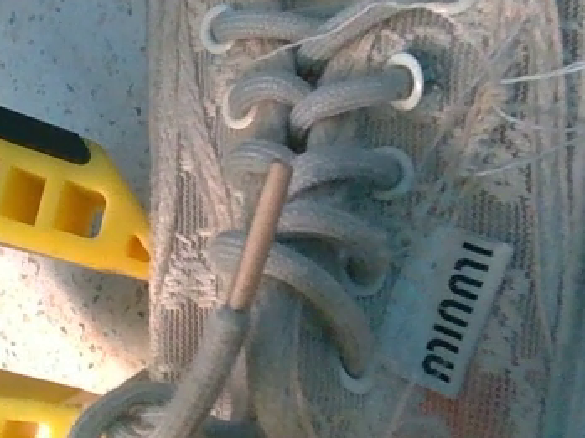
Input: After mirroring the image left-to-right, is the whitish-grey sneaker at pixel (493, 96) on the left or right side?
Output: left
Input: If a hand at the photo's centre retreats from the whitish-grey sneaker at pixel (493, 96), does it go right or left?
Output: left
